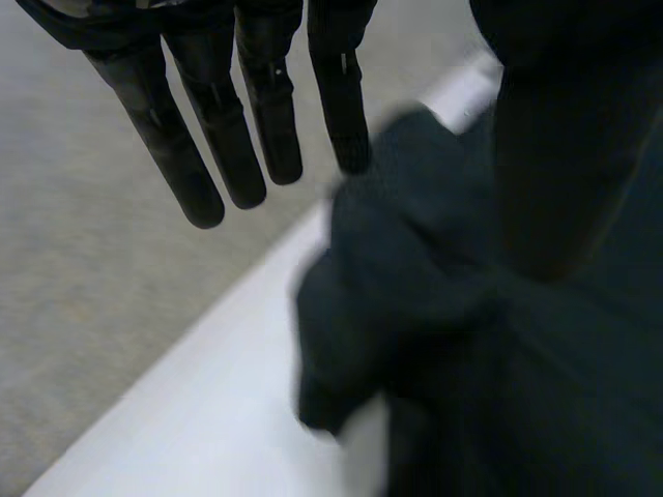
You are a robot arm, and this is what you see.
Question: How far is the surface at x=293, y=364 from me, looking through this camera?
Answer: 393 mm

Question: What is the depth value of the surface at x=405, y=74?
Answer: 892 mm

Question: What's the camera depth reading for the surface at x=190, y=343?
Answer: 643 mm

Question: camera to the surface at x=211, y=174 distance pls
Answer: 712 mm

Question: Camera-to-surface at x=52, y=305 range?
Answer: 602 mm

